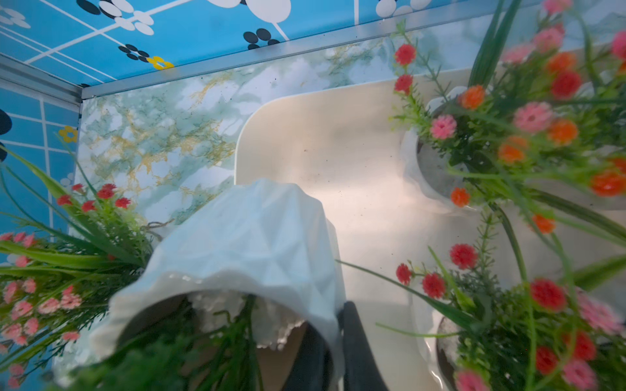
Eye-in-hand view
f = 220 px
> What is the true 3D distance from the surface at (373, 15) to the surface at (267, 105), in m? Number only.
0.195
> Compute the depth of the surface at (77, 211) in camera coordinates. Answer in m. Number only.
0.178
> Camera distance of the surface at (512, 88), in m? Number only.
0.094
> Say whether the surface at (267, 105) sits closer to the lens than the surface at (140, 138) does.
Yes
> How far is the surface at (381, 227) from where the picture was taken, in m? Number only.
0.239
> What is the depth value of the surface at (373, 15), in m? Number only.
0.285
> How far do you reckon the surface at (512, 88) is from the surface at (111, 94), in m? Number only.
0.576
